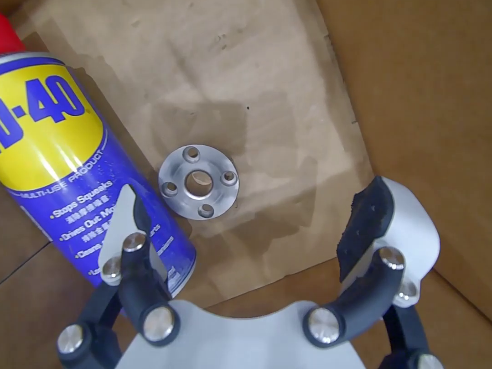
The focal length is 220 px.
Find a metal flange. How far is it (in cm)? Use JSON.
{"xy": [198, 188], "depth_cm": 15.5}
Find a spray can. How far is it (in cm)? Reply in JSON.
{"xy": [58, 161], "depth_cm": 10.5}
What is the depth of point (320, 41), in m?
0.143
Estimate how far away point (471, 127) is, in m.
0.077
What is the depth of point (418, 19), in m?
0.076
